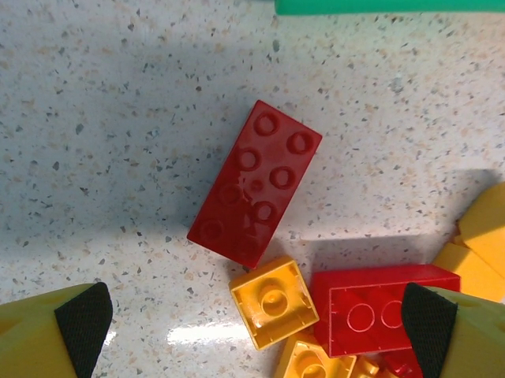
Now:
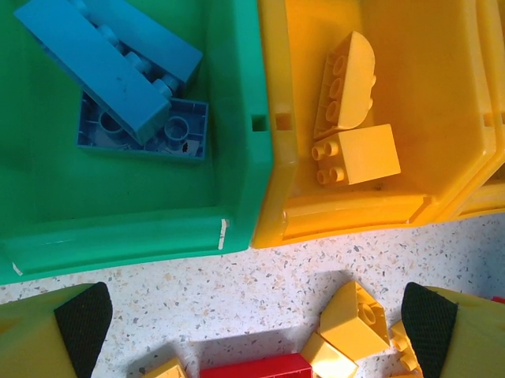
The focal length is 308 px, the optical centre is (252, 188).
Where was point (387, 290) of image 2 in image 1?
out of view
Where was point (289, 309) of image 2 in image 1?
[419, 211]
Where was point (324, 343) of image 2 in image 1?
[470, 252]
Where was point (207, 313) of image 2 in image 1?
[322, 208]
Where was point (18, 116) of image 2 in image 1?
out of view
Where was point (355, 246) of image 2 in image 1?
out of view
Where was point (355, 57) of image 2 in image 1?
out of view
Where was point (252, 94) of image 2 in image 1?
out of view
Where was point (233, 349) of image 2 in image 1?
[350, 253]
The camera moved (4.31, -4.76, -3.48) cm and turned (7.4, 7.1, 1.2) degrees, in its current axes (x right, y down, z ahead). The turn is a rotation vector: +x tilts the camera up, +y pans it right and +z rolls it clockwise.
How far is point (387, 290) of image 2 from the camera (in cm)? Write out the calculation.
Match in image 1: out of view, so can't triangulate
Depth by eye ≈ 22.2 cm
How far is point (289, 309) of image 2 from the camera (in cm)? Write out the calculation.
Match in image 1: (419, 211)
Lens distortion: small
Corrected for the turn = (419, 211) rotated by (-7.4, -7.1, -1.2) degrees = (376, 246)
Disparity in x = 376 - 289 = 87 px
Pixels from centre = 376 - 252 = 124 px
Depth = (focal length · move right - pixels from centre · move ahead) / disparity = (308 · 4.31 - 124 · (-3.48)) / 87 = (1327.48 - (-431.52)) / 87 = 1759 / 87 = 20.2 cm
